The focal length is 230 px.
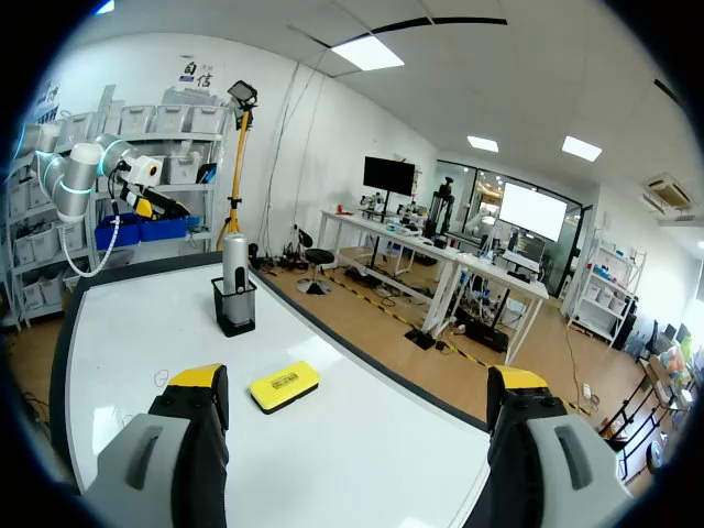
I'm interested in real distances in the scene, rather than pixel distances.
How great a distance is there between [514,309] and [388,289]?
156.2 cm

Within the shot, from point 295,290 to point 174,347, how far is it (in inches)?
77.86

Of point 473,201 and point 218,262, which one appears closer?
point 218,262

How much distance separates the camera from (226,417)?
2.62 inches

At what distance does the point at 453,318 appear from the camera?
7.323ft

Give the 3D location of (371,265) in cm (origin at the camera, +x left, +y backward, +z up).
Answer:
(-17.1, -297.8, 4.7)

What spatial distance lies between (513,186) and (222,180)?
111.48 inches

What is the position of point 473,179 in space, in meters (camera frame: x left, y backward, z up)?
(-2.904, -5.006, 2.247)

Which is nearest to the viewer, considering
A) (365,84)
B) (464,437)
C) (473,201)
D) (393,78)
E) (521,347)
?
(464,437)

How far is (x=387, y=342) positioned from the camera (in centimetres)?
177.5

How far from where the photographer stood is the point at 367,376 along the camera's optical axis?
15.26 inches

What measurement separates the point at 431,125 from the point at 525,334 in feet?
13.401

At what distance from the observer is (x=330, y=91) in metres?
2.549

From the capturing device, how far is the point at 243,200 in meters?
2.329

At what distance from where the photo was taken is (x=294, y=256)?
113.26 inches

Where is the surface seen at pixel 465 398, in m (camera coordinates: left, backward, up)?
(-0.732, -1.273, -0.877)

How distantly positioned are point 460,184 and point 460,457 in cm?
608.8

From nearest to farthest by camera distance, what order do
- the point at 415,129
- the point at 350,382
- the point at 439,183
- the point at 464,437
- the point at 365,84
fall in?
the point at 464,437
the point at 350,382
the point at 365,84
the point at 415,129
the point at 439,183

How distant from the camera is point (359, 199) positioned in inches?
150.44

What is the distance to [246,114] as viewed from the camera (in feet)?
4.388

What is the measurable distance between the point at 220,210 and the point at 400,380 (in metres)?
2.474

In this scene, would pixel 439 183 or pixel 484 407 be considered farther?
pixel 439 183

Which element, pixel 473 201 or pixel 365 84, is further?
pixel 473 201
